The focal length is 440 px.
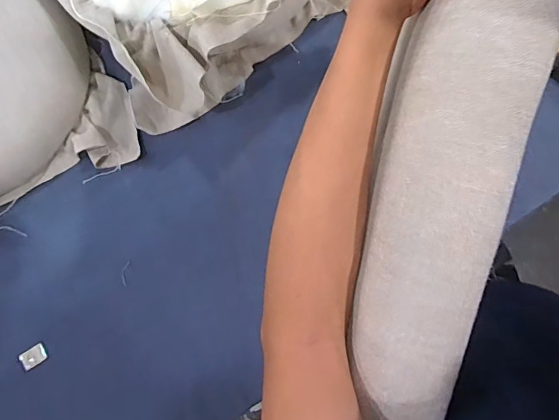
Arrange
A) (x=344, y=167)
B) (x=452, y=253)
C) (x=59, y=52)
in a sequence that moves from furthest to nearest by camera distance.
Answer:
(x=59, y=52) → (x=344, y=167) → (x=452, y=253)

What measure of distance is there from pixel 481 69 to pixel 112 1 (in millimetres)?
539

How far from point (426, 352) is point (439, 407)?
3.7 cm

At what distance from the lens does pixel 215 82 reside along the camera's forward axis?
2.371ft

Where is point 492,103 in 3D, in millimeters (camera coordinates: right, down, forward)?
(121, -62, 249)

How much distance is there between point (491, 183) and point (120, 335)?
631 mm

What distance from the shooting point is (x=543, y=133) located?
0.73 meters

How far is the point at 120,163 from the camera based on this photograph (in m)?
0.72

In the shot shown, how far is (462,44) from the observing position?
252mm

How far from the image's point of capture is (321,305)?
30.4cm

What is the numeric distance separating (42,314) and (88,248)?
0.417ft

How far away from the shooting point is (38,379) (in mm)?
714

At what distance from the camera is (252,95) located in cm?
74.2

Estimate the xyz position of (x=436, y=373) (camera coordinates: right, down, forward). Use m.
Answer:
(0.096, 0.098, 0.286)

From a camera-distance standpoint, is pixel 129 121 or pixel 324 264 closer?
pixel 324 264

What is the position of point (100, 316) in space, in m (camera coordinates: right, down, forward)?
(-0.286, 0.165, 0.719)

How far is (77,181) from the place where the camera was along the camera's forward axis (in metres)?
0.73

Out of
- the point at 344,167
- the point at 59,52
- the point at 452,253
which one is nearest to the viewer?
the point at 452,253

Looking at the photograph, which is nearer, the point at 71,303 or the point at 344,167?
the point at 344,167

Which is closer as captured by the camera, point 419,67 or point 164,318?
point 419,67

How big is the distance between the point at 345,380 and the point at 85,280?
0.54 metres

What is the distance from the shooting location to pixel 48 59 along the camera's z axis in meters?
0.69

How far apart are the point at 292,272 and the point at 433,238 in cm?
9.4
